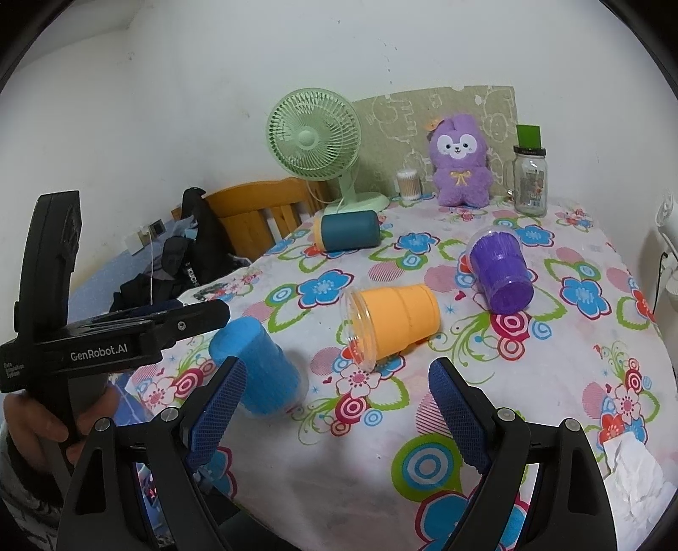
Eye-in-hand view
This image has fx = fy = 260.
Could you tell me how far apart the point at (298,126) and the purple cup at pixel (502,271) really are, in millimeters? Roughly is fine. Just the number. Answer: 470
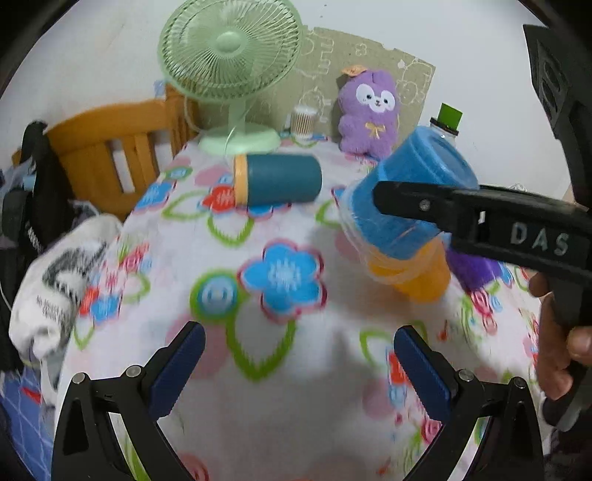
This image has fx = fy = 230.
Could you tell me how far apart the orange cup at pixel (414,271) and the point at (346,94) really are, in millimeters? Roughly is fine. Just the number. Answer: 423
